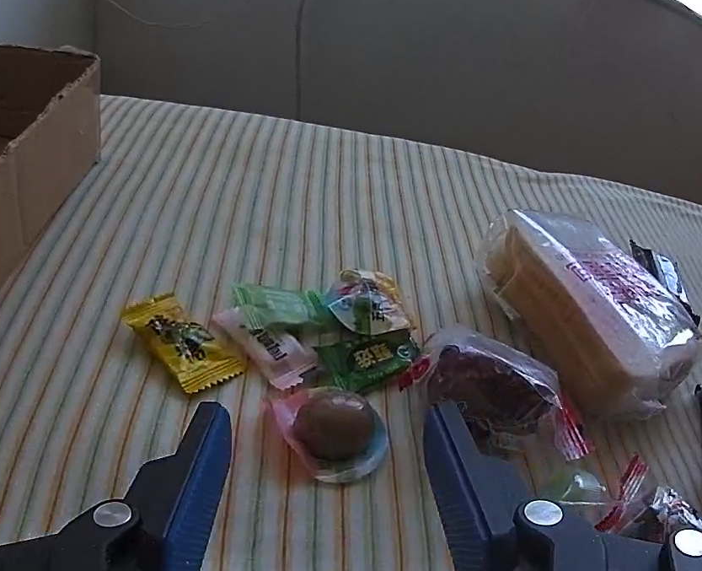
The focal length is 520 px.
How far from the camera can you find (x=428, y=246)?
0.914 ft

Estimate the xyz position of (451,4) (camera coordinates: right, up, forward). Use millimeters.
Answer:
(133, 361, 591)

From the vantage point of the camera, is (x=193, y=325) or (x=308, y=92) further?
(x=308, y=92)

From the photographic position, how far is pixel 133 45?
608 mm

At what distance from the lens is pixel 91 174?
10.27 inches

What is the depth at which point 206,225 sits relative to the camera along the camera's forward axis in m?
0.25

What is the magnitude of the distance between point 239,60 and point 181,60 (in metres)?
0.08

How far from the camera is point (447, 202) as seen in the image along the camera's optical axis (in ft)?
1.04

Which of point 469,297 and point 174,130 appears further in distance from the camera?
point 174,130

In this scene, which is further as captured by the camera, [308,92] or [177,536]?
[308,92]

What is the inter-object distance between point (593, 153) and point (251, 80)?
0.54 meters

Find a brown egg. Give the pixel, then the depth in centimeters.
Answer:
(338,429), 17.0 centimeters

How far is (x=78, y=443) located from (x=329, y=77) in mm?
605

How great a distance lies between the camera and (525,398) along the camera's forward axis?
171 mm

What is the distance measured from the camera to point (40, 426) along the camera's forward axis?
15.0cm

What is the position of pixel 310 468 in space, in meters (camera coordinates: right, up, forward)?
(-0.013, -0.061, 0.165)

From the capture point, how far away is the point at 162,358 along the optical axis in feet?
0.59

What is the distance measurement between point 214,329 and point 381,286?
73mm
